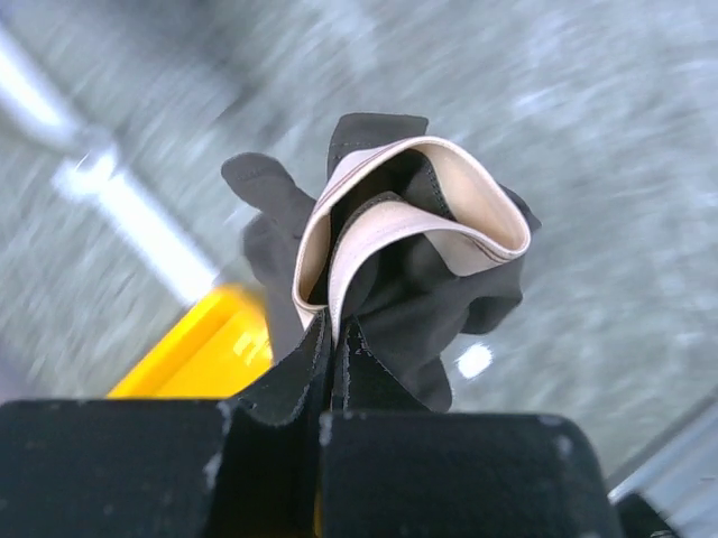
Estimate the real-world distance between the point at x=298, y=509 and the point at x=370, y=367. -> About 0.037 metres apart.
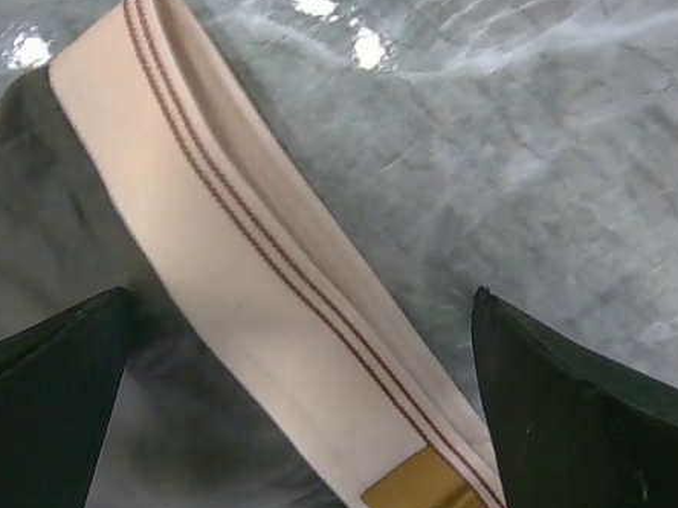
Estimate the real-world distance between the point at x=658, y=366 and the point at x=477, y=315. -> About 0.050 metres apart.
